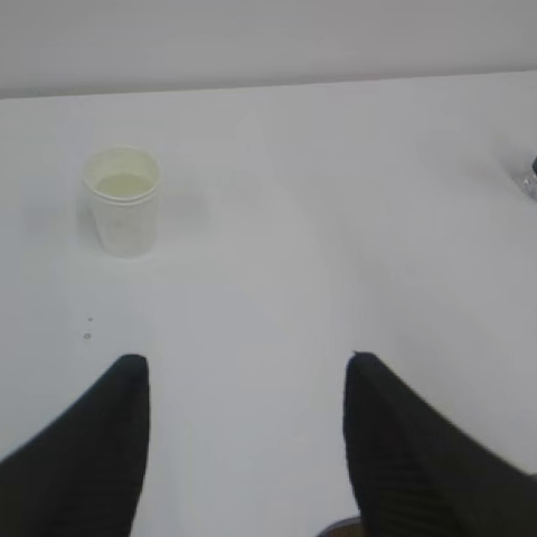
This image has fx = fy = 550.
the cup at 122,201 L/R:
left
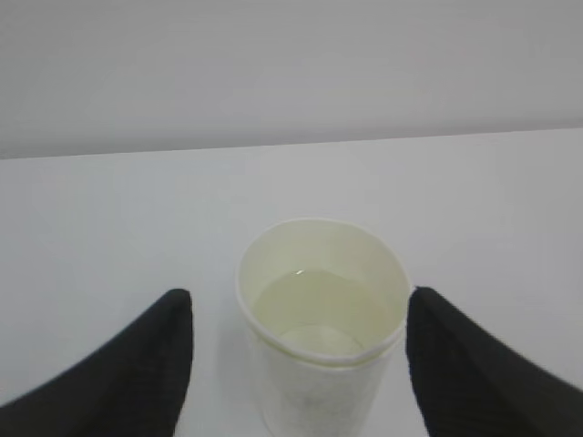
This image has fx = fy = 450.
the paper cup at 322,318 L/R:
right
